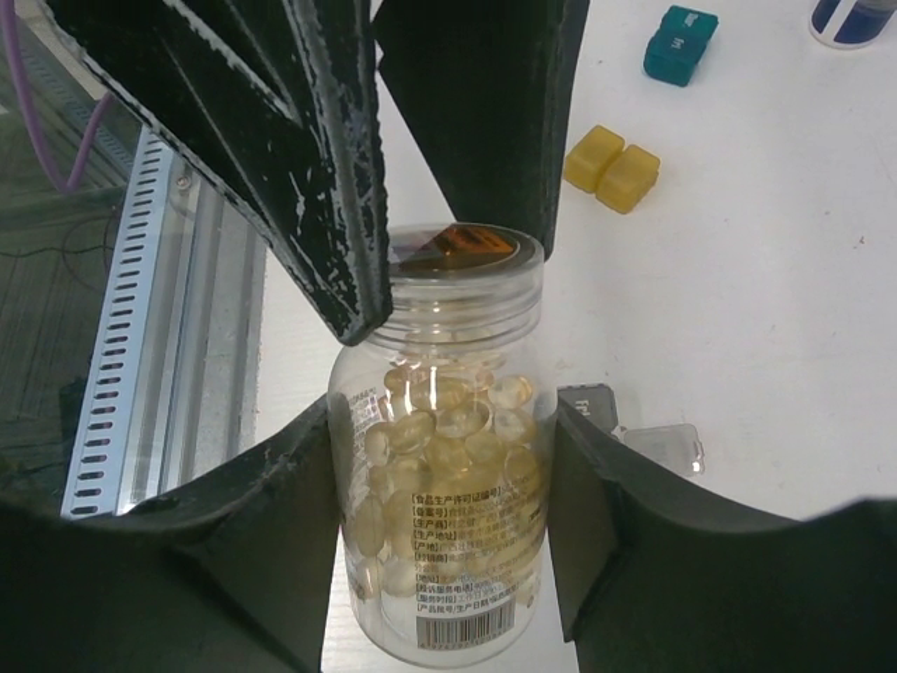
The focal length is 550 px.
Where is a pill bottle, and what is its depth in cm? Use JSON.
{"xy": [443, 403], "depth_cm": 10.3}
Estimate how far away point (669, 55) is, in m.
0.411
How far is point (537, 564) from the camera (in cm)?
12.7
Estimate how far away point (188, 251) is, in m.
0.416
